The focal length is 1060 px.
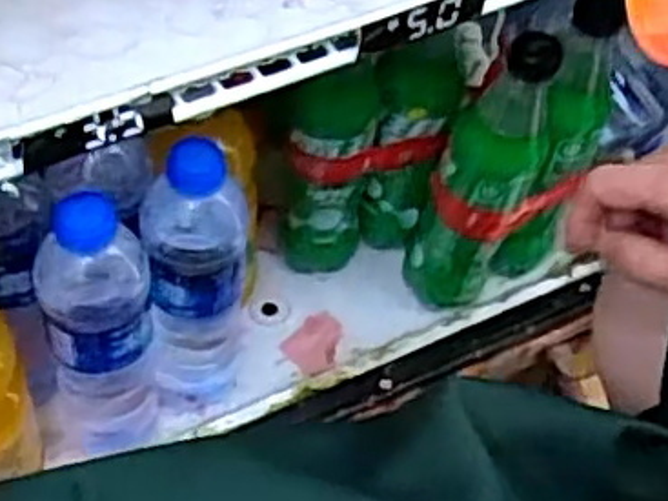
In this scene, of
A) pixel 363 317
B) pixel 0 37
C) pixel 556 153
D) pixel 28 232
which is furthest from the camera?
pixel 363 317

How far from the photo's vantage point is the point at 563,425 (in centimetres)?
48.6

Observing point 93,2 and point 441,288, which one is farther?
point 441,288

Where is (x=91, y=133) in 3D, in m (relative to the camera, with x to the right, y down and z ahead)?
(-0.105, -0.051, 0.454)

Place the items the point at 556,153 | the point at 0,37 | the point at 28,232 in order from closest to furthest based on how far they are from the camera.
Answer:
the point at 0,37 → the point at 28,232 → the point at 556,153

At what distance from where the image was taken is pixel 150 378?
28.57 inches

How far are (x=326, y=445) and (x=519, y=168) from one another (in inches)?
10.43

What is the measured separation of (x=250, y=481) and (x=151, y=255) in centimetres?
19.1

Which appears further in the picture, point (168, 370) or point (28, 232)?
point (168, 370)

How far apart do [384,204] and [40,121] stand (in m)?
0.383

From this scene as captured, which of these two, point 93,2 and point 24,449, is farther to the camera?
point 24,449

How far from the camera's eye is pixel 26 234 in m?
0.594

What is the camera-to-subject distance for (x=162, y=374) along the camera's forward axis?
2.403 feet

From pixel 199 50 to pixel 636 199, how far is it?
20.4 cm

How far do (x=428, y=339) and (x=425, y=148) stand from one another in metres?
0.143

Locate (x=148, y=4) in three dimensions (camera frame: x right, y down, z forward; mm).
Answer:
(-90, -120, 511)

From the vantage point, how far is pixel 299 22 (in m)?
0.496

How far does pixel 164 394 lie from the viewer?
0.730m

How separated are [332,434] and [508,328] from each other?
0.325 metres

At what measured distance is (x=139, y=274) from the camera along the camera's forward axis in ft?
1.933

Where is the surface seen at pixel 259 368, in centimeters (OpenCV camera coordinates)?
(-5.4, 8.5, 75.8)

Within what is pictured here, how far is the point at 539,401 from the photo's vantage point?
48.6 cm

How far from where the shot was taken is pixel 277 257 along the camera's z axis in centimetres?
81.8
